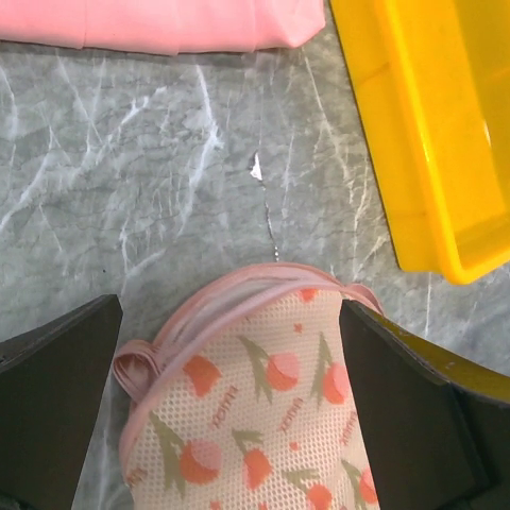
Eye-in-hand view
**Measure the gap from the fingertips to the bag @ (242, 419). Measure in millimetres. No need to be exact.**
approx 105 millimetres

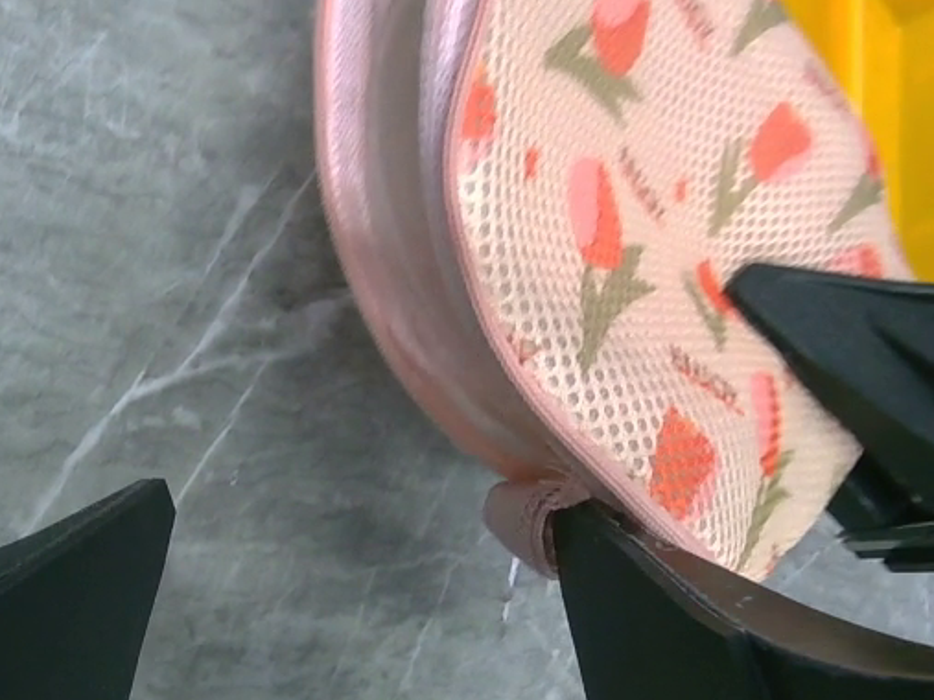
**Measure the gap from the fingertips to the bag @ (560, 151). Measure in millimetres. No need to be exact.**
approx 79 millimetres

